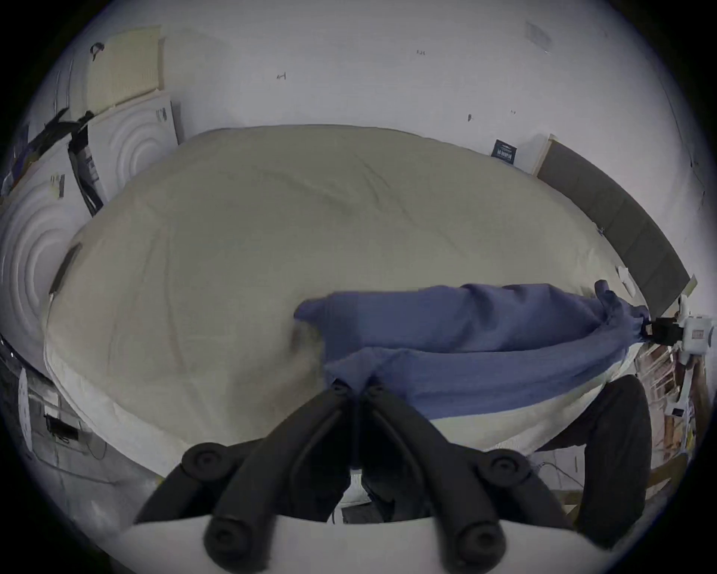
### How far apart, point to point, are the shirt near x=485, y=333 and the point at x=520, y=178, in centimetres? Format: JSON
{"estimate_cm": 102.6}

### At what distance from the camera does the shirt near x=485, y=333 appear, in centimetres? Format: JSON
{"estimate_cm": 16.5}

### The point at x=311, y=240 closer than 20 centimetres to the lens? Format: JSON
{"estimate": false}

